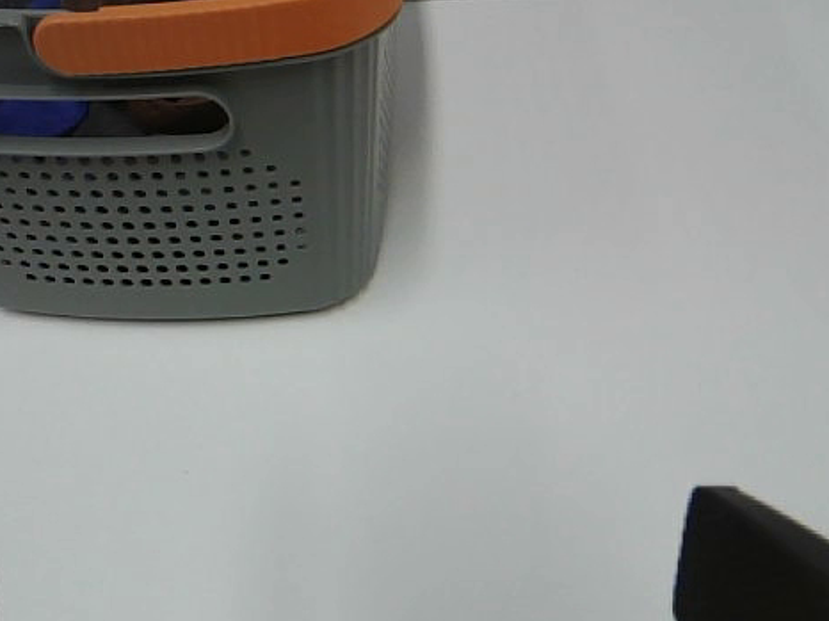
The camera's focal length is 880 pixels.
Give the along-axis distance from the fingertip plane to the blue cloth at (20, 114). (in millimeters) 390 mm
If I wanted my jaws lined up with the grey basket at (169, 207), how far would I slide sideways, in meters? left 0.07 m
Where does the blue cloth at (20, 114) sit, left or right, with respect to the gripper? left
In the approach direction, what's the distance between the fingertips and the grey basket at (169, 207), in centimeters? 31 cm
